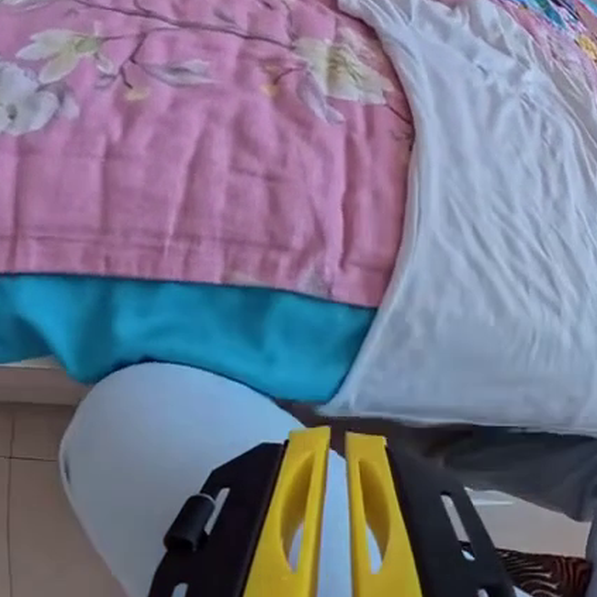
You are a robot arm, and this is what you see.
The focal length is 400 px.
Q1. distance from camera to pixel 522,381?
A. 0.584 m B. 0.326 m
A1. B.

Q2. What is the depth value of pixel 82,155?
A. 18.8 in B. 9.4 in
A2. B.

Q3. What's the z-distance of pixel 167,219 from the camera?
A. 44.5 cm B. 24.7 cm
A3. B.

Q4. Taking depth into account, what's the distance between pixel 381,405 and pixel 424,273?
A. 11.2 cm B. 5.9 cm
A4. A.

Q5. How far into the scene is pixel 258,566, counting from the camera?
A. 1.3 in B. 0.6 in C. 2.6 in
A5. C.

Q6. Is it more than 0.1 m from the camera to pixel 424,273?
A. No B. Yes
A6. B.

